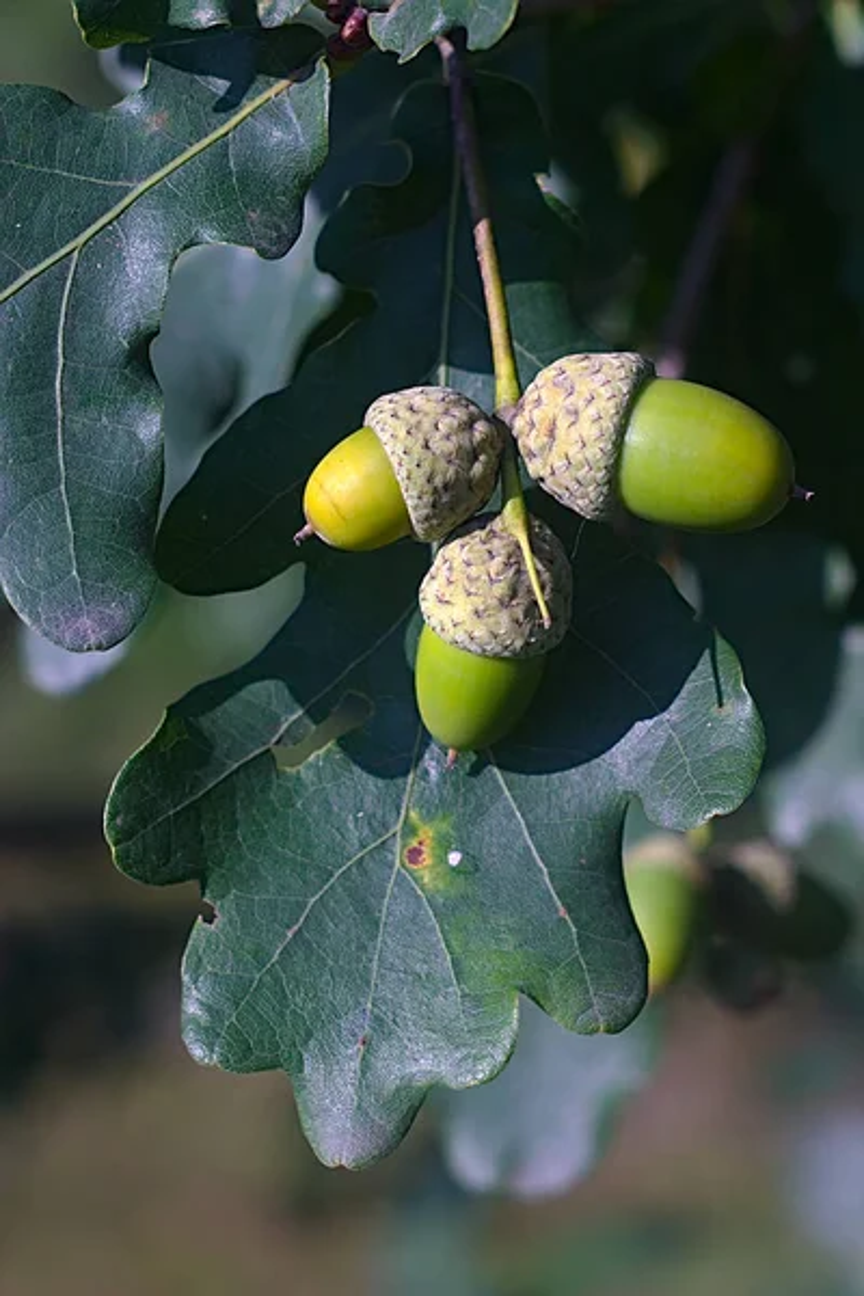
How far away from the viewer does the brown twig at (x=493, y=292) sit? (in centimetres) A rough figure will do. Don't use digits.
Twenty-six centimetres.
Figure out the length of the cluster of acorns at (x=579, y=465). (in centimetres) A rough figure will do. Don't use digits.
Five centimetres.
Can you estimate how wide the lobed leaf at (x=424, y=845) actually is? (in centimetres) A rough figure will do. Don't use digits.
Seven centimetres.
How far does the brown twig at (x=493, y=292) extend at its longest? (in centimetres) A rough figure will do. Don't use digits.
Seven centimetres.
